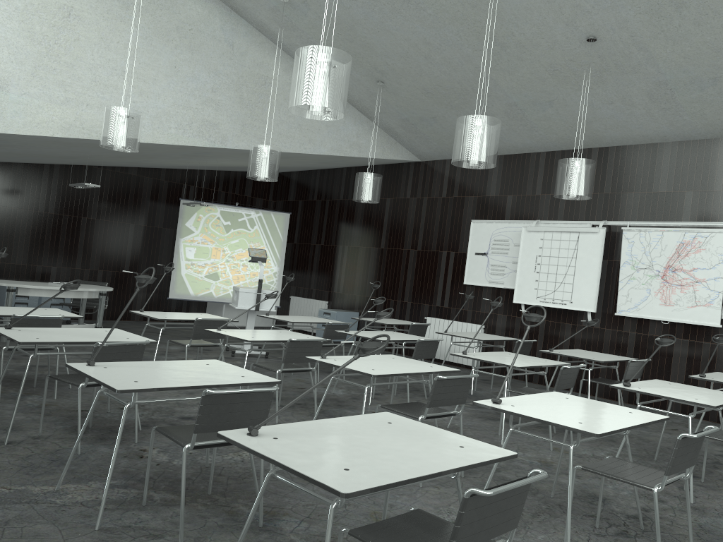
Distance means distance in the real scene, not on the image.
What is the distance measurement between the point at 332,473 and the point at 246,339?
3252mm

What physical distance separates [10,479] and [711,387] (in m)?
5.49

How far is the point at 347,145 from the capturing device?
9327 mm

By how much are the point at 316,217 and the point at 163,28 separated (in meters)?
5.50

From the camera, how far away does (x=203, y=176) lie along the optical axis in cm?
1218

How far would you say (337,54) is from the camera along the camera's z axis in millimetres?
3811

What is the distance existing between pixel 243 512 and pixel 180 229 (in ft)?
28.2

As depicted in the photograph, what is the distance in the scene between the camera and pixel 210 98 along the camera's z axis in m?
7.72

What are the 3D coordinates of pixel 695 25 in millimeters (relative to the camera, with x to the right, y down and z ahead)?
(3061, -2258, 5746)

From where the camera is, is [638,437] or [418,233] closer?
[638,437]

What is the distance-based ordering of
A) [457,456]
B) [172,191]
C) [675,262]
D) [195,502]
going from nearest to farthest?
[457,456] < [195,502] < [675,262] < [172,191]

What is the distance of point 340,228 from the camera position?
38.6ft

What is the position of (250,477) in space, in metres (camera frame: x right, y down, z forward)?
(-0.67, 1.24, 3.75)

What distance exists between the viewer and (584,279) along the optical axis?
315 inches

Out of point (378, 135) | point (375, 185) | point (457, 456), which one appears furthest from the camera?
point (378, 135)

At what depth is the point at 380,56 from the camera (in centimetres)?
787

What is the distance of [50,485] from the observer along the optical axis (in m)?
3.31

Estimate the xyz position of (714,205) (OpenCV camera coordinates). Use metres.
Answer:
(4.07, -0.76, 7.22)

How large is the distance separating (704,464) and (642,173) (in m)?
4.31

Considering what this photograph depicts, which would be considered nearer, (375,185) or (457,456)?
(457,456)

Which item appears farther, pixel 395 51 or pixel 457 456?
pixel 395 51

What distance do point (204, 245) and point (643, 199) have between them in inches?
286

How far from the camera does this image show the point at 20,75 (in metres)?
6.26
